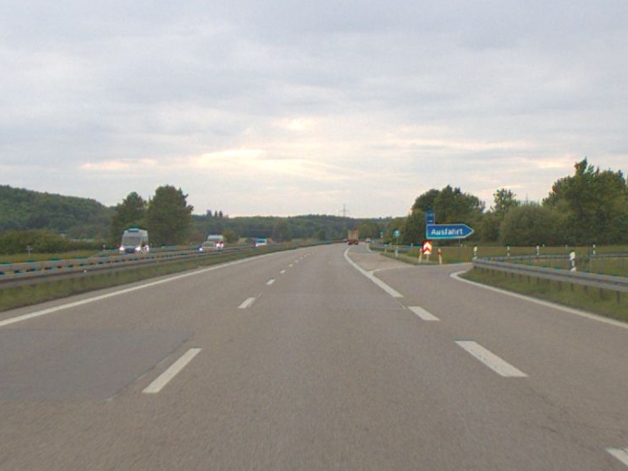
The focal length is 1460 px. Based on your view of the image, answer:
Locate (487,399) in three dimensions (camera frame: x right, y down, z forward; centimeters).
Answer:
(171, 153, 1432)

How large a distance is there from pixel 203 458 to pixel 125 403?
11.7ft

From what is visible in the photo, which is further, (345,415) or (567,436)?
(345,415)

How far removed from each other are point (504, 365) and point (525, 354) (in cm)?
167

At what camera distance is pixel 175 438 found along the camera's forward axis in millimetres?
11340

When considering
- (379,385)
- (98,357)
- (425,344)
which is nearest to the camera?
(379,385)

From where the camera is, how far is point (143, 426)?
39.8 ft

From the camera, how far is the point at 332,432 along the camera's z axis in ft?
38.6

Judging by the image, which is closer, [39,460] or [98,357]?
[39,460]

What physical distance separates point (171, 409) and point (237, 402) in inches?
33.5

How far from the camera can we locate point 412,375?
16.9 meters

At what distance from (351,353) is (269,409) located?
6.70m

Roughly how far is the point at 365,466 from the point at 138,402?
14.2 ft

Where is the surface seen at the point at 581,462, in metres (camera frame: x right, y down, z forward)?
(1.89, 1.52, 10.22)

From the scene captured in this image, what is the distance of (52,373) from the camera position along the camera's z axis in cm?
1689

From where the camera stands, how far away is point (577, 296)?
36826 mm

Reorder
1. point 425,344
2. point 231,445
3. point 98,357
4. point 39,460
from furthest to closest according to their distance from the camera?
point 425,344 > point 98,357 > point 231,445 > point 39,460

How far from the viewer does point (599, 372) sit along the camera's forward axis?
56.7ft

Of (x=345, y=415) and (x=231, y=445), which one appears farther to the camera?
(x=345, y=415)

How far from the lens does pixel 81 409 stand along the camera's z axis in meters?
13.3

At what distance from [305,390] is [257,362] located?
144 inches

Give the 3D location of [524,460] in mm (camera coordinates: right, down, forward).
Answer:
(1486, 1517, 10275)

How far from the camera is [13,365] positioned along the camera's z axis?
17917 millimetres
